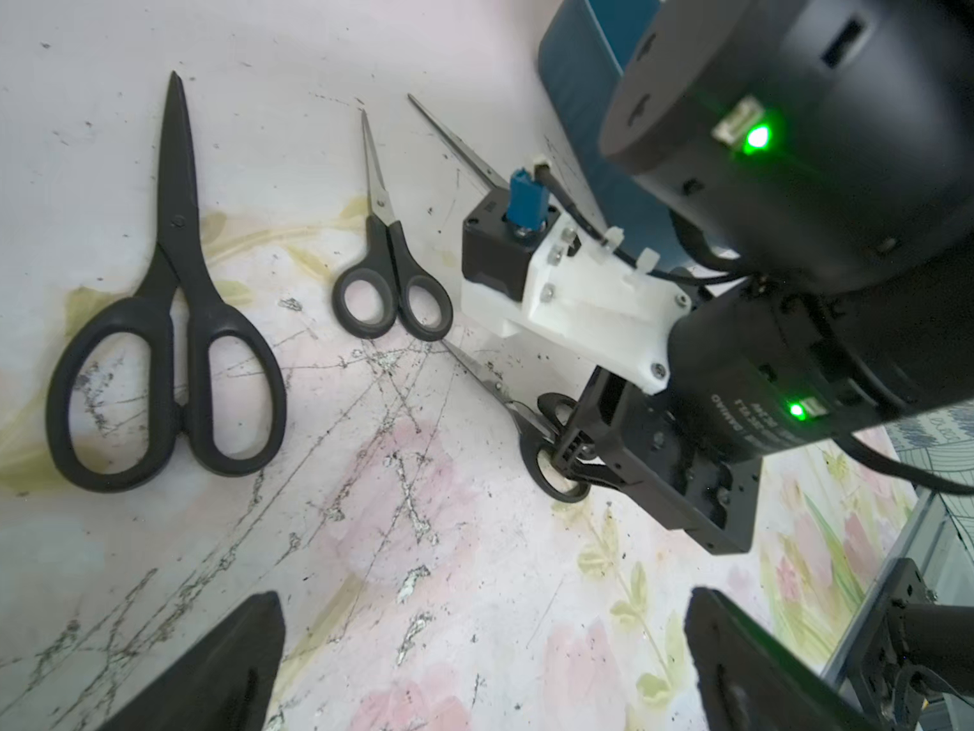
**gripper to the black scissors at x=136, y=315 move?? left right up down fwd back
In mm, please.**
127 to the left; 35 up; 87 forward

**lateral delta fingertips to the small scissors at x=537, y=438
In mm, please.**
31 to the right

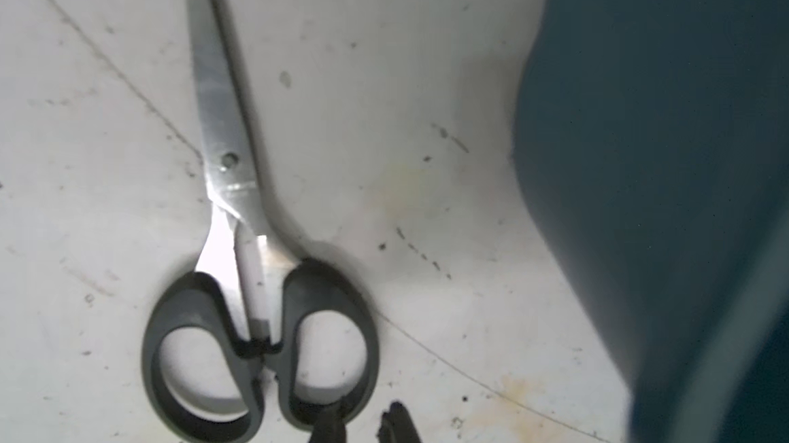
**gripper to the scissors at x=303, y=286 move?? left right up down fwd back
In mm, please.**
14 to the left; 16 up; 24 forward

